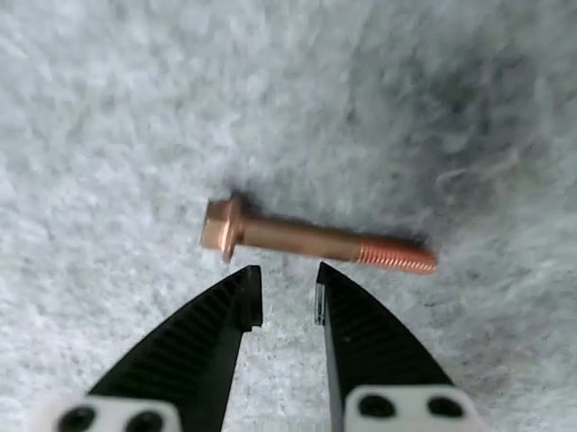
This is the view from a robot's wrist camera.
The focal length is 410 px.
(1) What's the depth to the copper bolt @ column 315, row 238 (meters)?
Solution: Around 0.131 m.
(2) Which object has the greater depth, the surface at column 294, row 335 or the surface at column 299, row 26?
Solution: The surface at column 294, row 335 is further.
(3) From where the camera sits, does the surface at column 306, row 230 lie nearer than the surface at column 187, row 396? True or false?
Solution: False.
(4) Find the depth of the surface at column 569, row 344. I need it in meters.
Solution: It's about 0.177 m away.
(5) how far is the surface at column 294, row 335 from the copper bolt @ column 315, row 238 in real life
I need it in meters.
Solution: The distance is about 0.057 m.
